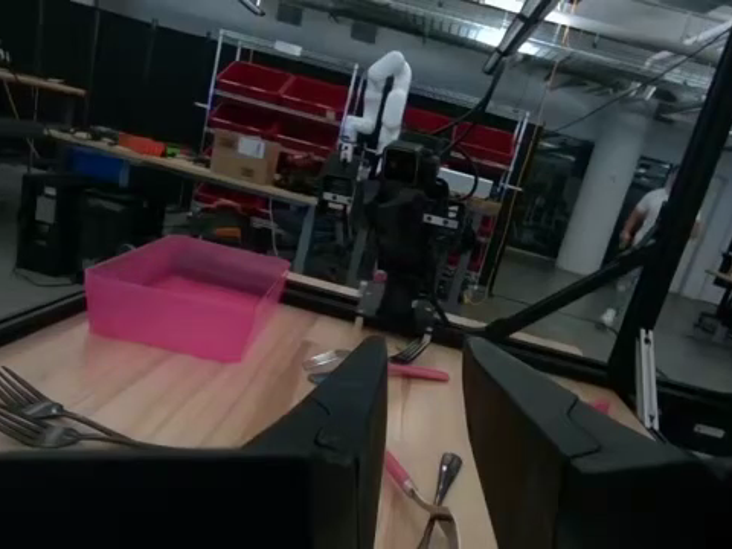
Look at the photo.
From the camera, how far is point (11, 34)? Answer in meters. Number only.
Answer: 3.67
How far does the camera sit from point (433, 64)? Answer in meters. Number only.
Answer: 4.47
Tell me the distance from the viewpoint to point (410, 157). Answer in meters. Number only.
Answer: 0.62
